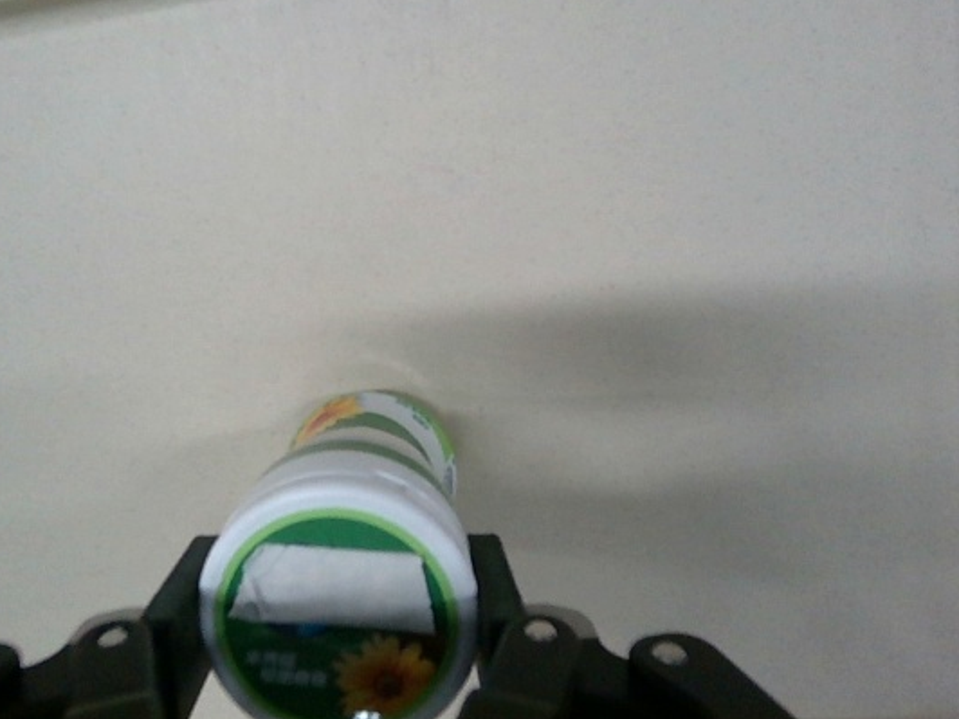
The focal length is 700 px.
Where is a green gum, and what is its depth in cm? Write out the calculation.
Pixel: (339, 638)
Edges: (201, 597), (469, 552)
Size in the image = √((469 - 201)² + (597 - 552)²) = 272 px
Physical size ≈ 4.9 cm
Depth = focal length × physical size / size in the image = 700 × 4.9 / 272 = 12.6 cm
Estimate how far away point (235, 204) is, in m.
0.211
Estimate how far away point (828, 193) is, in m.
0.194
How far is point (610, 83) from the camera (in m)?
0.196
